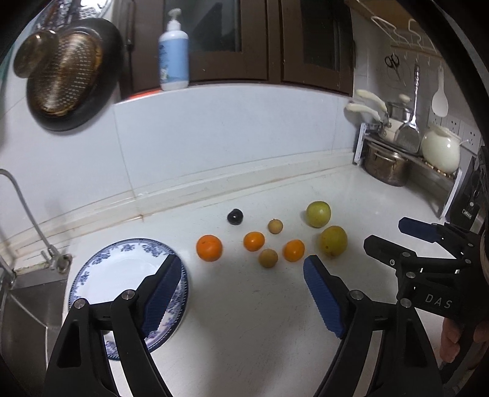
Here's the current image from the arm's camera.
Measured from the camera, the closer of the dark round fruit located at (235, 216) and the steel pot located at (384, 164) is the dark round fruit.
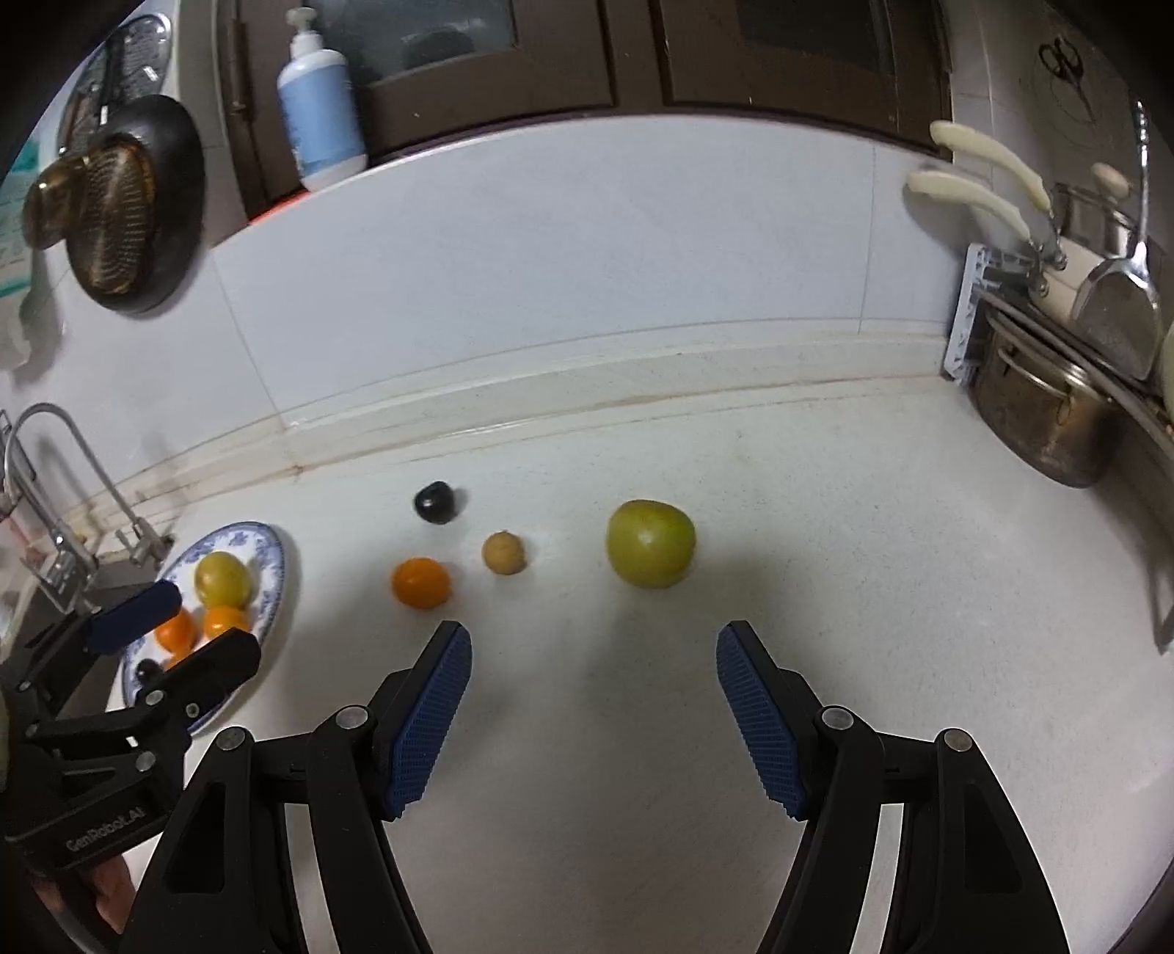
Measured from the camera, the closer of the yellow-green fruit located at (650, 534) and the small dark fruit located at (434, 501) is the yellow-green fruit.
